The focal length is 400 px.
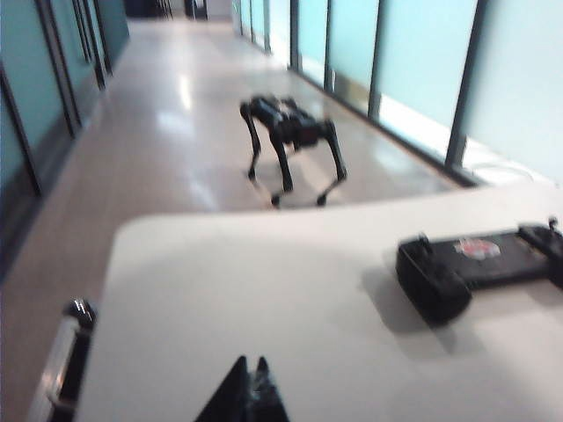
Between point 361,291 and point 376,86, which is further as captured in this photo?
point 376,86

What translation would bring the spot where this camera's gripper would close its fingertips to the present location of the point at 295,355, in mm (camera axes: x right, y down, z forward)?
(15, 97, 281)

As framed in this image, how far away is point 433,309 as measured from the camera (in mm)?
402

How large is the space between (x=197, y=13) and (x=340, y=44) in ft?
13.825

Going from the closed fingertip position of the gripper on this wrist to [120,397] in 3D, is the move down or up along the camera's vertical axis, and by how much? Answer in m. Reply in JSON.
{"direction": "down", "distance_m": 0.117}

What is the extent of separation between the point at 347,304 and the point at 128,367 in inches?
8.82

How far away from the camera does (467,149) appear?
2.335m

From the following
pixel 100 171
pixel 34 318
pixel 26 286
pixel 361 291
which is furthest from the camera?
pixel 100 171

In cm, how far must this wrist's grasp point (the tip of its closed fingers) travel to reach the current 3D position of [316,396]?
27.4

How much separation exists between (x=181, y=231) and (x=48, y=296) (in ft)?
3.898

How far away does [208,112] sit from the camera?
11.358 ft

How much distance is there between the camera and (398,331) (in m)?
0.405

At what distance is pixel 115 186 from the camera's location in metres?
2.233

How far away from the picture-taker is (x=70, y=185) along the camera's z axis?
2239 mm

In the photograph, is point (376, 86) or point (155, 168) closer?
point (155, 168)

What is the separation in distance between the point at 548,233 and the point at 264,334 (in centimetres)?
36.3

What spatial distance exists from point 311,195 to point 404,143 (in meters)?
1.009

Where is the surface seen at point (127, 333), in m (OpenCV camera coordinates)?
(-0.160, 0.120, 0.396)

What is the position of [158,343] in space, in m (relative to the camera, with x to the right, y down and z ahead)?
(-0.125, 0.127, 0.386)

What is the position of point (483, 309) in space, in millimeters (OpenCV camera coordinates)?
(210, 105, 434)

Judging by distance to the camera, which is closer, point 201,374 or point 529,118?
point 201,374

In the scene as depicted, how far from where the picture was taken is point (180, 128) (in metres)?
3.104

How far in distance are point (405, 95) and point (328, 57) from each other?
1.433 meters

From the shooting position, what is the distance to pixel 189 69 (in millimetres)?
5038

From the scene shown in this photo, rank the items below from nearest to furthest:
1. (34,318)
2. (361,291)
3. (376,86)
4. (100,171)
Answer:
(361,291) < (34,318) < (100,171) < (376,86)

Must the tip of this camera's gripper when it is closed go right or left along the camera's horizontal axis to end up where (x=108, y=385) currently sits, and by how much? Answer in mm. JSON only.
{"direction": "left", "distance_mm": 146}

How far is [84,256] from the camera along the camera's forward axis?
1677 mm
